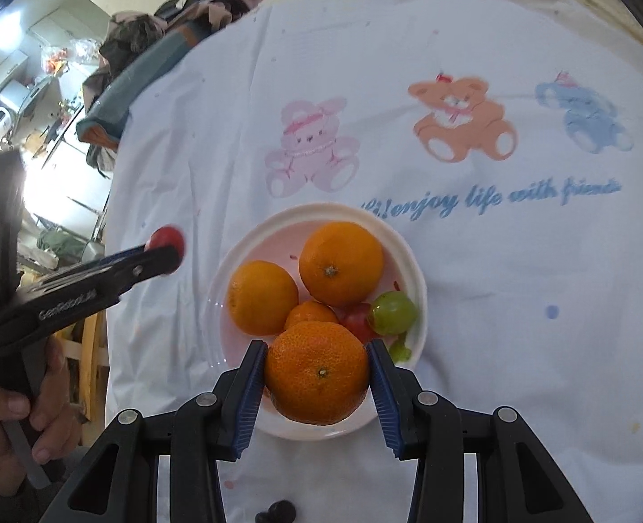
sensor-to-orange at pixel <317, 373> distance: 0.09 m
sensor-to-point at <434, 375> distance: 0.17 m
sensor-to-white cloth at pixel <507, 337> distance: 0.15 m
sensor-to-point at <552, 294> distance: 0.15 m
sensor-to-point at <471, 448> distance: 0.06 m
